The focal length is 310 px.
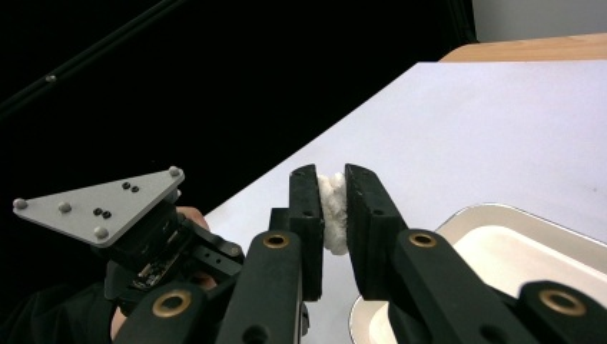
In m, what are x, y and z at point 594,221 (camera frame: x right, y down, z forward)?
(0.193, 0.032, 0.204)

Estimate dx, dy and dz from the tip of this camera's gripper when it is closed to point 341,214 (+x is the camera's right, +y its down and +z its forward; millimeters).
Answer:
(5, 7, 1)

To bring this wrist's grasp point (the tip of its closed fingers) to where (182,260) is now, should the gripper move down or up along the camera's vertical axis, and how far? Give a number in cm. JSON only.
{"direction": "down", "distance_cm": 4.2}

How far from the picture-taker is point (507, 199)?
9.85 inches

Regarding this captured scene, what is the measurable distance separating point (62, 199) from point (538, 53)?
550mm

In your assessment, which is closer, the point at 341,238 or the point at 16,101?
the point at 341,238

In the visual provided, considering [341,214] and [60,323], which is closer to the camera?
[341,214]

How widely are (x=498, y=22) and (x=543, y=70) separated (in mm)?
892

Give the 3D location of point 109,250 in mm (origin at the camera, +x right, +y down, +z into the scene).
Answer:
(-97, 39, 156)

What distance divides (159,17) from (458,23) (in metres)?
1.023

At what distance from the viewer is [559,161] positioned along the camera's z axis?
253 mm

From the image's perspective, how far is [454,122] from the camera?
1.218 feet

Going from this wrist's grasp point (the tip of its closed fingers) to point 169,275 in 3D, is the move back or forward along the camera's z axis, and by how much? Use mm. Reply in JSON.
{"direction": "forward", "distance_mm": 64}

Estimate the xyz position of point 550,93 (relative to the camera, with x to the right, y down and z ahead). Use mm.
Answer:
(259, -82, 322)

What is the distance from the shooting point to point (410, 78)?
540 millimetres

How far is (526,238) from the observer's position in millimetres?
215

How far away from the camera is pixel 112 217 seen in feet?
0.504

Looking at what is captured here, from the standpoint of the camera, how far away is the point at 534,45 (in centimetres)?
44.9

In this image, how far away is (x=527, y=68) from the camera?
379 millimetres

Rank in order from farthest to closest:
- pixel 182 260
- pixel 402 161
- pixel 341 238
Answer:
pixel 402 161 > pixel 182 260 > pixel 341 238

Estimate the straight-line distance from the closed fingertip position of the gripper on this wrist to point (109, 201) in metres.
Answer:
0.116

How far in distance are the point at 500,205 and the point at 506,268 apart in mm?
45

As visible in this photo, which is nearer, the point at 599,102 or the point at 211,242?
the point at 211,242

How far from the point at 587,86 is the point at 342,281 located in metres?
0.305

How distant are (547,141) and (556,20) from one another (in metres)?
0.913

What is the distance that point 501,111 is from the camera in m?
0.341

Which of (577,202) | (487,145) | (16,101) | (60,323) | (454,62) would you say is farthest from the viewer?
(16,101)
